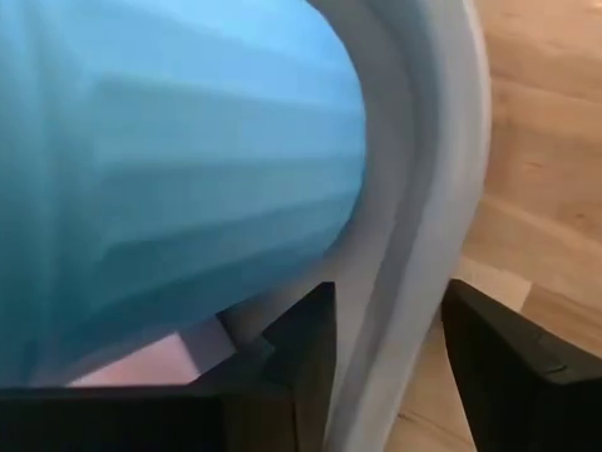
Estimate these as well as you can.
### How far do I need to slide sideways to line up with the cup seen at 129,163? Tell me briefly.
I'd say 43 mm to the left.

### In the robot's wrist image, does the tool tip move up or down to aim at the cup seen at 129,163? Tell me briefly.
Up, toward the cup seen at 129,163.

